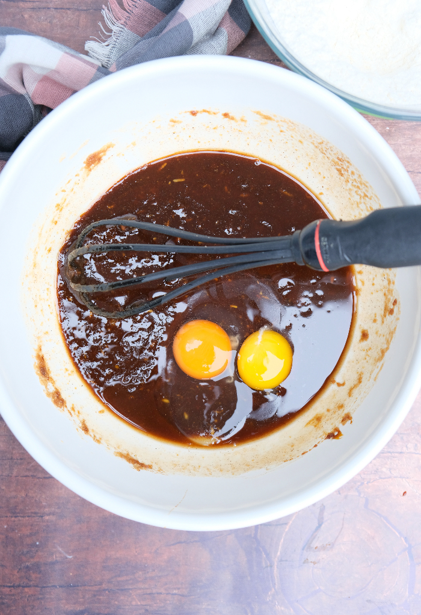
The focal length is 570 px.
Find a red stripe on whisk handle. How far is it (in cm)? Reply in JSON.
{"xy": [318, 248], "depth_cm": 32.3}
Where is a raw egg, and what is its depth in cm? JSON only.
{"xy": [201, 349], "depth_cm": 39.9}
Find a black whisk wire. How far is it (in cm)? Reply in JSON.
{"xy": [216, 266], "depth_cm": 35.2}
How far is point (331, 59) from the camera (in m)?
0.39
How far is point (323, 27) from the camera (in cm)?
38.8
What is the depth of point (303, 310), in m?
0.41
